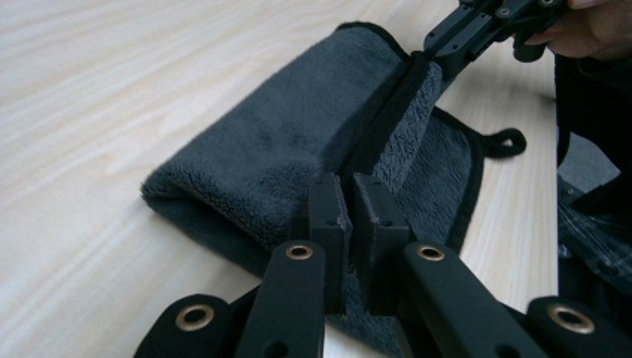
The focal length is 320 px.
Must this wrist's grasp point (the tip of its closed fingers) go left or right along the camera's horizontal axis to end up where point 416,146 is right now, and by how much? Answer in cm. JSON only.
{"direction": "right", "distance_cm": 4.5}

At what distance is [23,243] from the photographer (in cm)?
13.3

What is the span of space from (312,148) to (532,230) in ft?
0.529

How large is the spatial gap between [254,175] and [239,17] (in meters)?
0.184

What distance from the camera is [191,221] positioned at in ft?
0.506

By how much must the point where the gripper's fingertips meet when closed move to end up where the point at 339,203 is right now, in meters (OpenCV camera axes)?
(-0.004, 0.000, -0.021)

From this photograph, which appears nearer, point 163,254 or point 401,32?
point 163,254

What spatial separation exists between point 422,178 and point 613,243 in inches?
10.13

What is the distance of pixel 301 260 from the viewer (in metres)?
0.070

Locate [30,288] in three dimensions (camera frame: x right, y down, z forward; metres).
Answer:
(-0.111, 0.043, 0.125)

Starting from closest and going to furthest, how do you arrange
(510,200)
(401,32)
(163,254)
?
(163,254) → (510,200) → (401,32)

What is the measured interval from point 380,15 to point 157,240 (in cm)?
32.5

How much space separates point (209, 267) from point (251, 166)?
0.052 m

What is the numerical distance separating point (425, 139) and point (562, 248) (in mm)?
202

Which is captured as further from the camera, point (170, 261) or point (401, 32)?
point (401, 32)

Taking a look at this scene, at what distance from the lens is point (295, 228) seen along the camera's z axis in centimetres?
9.0

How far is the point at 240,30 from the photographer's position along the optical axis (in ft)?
0.868

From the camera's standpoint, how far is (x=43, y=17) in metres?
0.214

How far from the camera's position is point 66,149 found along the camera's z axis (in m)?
0.163

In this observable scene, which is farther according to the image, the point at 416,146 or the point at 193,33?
the point at 193,33

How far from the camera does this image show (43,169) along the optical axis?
0.154m

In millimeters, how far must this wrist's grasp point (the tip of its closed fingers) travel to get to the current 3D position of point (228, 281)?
72

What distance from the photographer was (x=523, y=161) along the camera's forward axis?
262 millimetres

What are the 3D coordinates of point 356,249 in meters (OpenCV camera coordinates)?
(0.012, 0.020, 0.091)

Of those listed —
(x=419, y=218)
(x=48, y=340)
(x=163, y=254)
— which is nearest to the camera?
(x=48, y=340)

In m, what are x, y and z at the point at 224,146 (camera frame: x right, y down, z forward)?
(-0.046, -0.016, 0.166)

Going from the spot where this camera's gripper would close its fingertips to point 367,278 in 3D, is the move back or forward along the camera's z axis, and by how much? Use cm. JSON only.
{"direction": "back", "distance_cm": 3.3}
